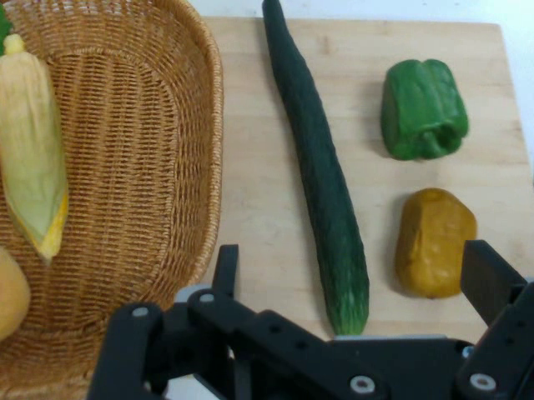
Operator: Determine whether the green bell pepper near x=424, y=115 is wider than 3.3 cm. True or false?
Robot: true
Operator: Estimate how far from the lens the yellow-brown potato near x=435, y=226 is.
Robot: about 40.5 cm
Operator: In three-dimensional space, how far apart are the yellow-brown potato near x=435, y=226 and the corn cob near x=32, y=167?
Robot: about 32.2 cm
